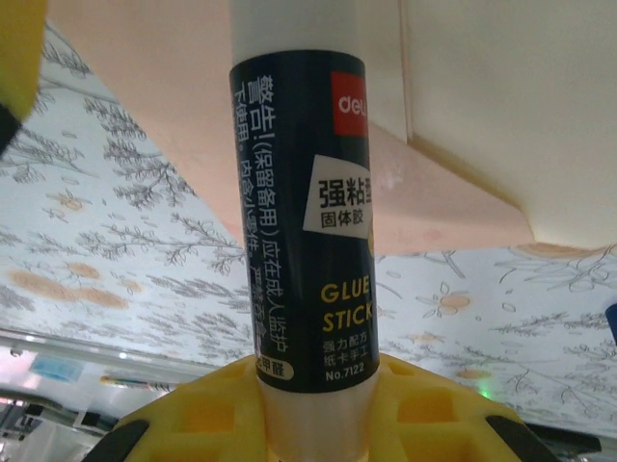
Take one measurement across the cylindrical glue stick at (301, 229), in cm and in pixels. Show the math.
True size ≈ 2.3 cm
Edges: (245, 234), (371, 225)
Size in the image = √((371 - 245)² + (234 - 225)²) = 126 px
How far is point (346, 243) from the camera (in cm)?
6.5
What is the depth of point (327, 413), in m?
0.069
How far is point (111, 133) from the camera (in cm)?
12.1
